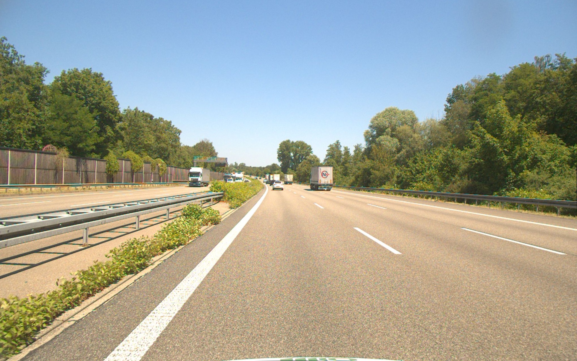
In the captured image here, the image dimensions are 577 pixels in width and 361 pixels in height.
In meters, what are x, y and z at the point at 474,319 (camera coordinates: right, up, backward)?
(2.04, -1.52, -5.47)

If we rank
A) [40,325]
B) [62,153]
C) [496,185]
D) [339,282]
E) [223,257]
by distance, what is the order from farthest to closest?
[62,153]
[496,185]
[223,257]
[339,282]
[40,325]

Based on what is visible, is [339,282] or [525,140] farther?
[525,140]

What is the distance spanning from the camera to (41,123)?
55.1 meters

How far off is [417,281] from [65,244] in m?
7.85

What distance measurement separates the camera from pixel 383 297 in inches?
256

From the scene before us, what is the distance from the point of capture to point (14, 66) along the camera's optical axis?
52724 mm

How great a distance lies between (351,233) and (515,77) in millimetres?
65458

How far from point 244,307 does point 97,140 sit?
5915 cm

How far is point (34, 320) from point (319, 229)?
37.7 feet

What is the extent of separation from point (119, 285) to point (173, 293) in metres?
1.08

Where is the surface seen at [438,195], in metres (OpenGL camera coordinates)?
(14.23, -1.69, -47.43)

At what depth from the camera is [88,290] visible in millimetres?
6275

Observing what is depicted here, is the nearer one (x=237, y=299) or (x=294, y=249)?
(x=237, y=299)

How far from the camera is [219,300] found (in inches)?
248

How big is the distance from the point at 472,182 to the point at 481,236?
94.2ft

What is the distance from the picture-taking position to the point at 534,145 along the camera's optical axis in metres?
36.7

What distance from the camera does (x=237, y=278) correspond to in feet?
25.1

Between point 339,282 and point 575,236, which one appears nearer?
point 339,282

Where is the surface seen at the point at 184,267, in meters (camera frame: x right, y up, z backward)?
(-1.93, -1.51, -8.57)

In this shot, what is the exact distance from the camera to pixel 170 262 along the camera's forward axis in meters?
9.02

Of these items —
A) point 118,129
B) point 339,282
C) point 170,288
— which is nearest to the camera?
point 170,288

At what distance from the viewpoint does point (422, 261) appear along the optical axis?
9491 mm
